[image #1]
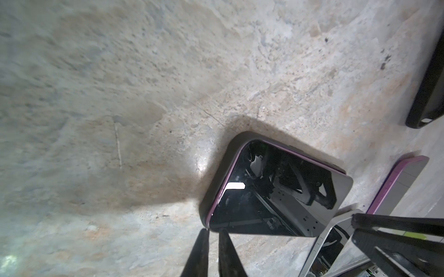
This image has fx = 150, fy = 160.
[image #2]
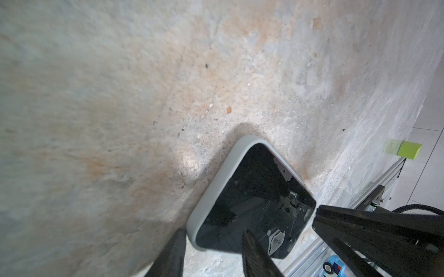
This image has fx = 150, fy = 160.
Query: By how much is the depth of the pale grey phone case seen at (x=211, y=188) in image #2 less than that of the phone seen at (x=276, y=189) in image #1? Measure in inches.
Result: 1.2 inches.
